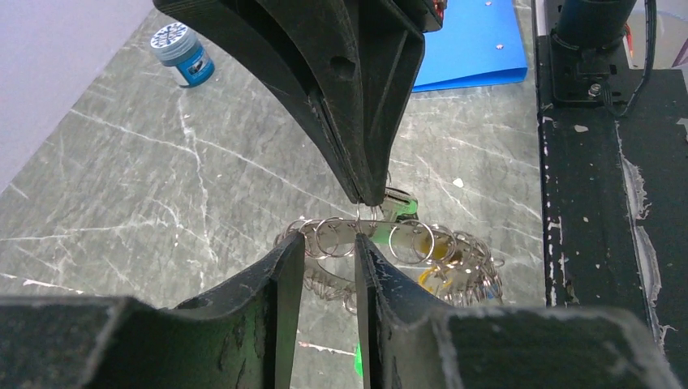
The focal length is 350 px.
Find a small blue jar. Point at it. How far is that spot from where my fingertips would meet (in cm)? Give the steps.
Where the fingertips would meet: at (328, 237), depth ≈ 14.9 cm
Small blue jar: at (185, 55), depth ≈ 49.7 cm
Ahead = object depth - fingertip depth = 49.7 - 14.9 = 34.8 cm
Right of the fingertips ≈ -21.9 cm
Down from the fingertips ≈ -21.9 cm
Straight-line distance = sqrt(ahead^2 + right^2 + down^2) = sqrt(34.8^2 + (-21.9)^2 + (-21.9)^2) = 46.6 cm
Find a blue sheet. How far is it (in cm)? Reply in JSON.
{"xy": [470, 49], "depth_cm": 40.9}
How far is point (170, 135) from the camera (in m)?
0.486
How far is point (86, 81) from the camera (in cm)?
61.2
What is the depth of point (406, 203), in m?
0.182
